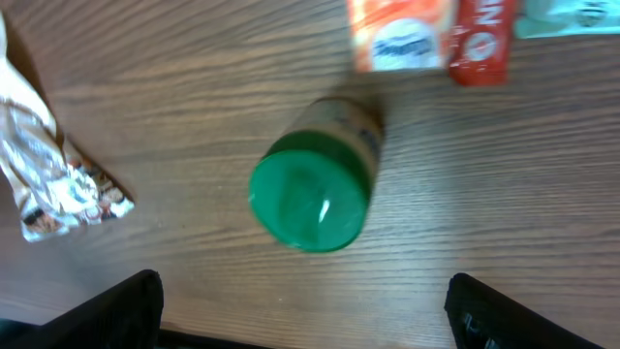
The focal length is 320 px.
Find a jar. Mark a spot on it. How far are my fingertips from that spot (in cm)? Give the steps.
Where the fingertips would meet: pixel (306, 288), depth ≈ 9.5 cm
Jar: pixel (312, 198), depth ≈ 14.7 cm
Ahead = object depth - fingertip depth = 14.7 - 9.5 = 5.2 cm
Right of the fingertips ≈ 0.3 cm
Down from the fingertips ≈ -2.3 cm
Distance = √(ahead² + right² + down²) = √(5.2² + 0.3² + (-2.3)²) = 5.7 cm
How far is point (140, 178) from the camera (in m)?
0.32
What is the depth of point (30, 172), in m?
0.34
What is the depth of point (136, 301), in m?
0.08
